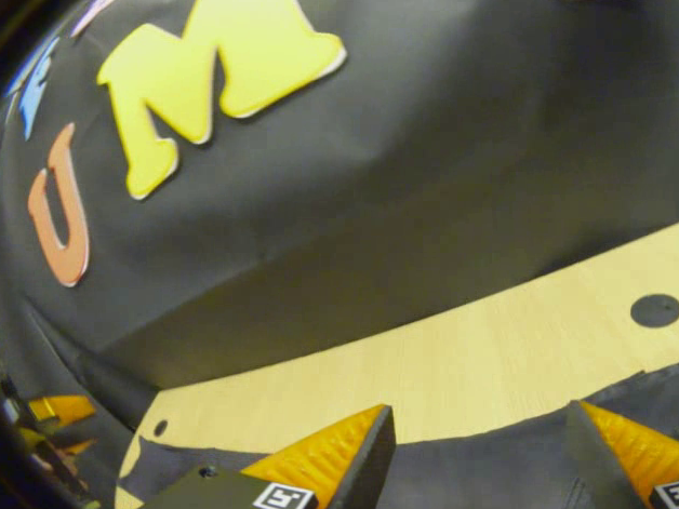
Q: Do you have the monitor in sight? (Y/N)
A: N.
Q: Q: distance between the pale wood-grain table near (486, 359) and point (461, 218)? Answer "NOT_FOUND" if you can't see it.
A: Approximately 169 mm.
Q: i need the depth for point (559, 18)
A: Approximately 222 mm.
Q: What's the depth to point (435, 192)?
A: Approximately 338 mm.
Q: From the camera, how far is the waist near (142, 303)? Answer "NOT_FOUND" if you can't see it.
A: NOT_FOUND
